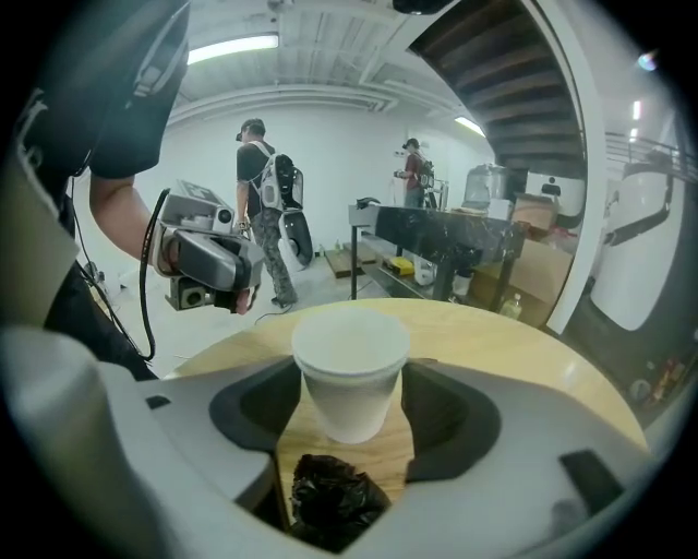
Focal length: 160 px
Q1. So which is further, the spot at pixel (x=375, y=171) or the dark shelf at (x=436, y=252)?
A1. spot at pixel (x=375, y=171)

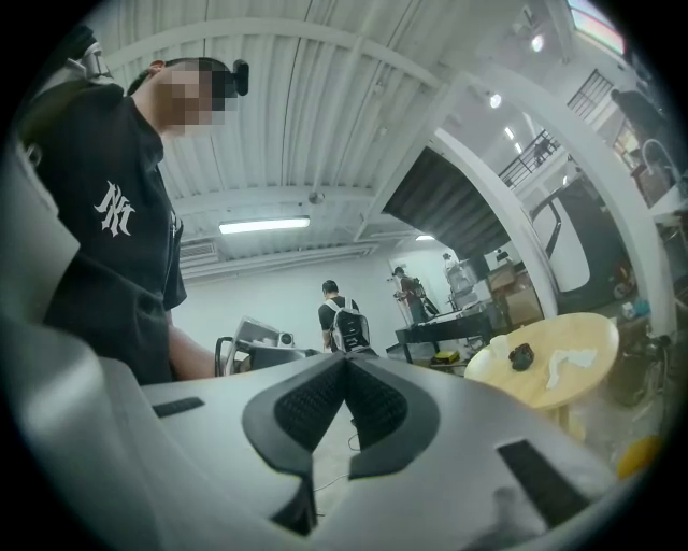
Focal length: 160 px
Q2. So which is further, the spot at pixel (x=432, y=192) or the spot at pixel (x=396, y=179)?
A2. spot at pixel (x=432, y=192)

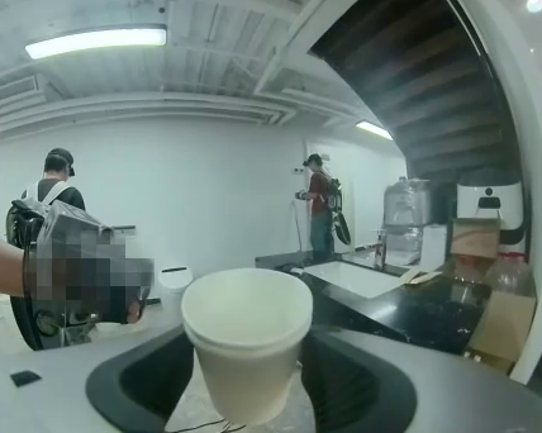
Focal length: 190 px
Q3. So which is further, the spot at pixel (x=153, y=312) or the spot at pixel (x=283, y=196)?
A3. spot at pixel (x=283, y=196)

